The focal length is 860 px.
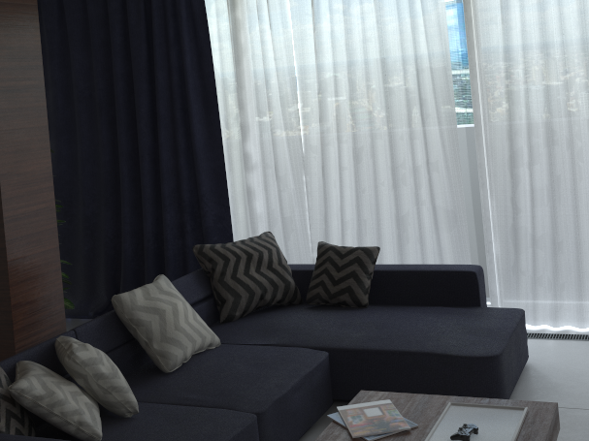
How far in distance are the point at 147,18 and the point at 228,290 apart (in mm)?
2347

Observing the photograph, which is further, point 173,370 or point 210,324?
point 210,324

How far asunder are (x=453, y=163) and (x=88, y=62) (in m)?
2.93

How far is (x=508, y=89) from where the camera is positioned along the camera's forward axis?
525 centimetres

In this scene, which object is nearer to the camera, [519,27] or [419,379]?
[419,379]

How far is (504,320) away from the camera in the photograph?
4696mm

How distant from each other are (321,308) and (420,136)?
4.46ft

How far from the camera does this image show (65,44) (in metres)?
6.63

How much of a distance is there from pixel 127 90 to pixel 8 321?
2.10 metres

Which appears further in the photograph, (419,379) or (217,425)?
(419,379)

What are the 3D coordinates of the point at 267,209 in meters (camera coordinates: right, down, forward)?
(-0.19, -0.08, 6.19)

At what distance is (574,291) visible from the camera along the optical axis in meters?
5.39

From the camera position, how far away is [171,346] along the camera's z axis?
4308 millimetres

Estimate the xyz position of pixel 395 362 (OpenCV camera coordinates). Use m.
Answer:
(0.50, 0.69, 4.38)

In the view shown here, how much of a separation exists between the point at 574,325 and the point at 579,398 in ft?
3.75

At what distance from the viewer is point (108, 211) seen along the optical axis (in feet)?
21.8

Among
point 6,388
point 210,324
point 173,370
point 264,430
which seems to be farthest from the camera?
point 210,324

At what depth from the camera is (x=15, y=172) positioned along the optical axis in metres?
5.06

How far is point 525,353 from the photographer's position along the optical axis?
15.8ft

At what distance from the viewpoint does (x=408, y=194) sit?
5787 millimetres

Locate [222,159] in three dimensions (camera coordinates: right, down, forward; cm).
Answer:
(-52, -44, 622)

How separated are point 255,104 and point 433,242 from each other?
1.59 m

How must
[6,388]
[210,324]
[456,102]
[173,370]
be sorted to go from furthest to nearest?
[456,102], [210,324], [173,370], [6,388]
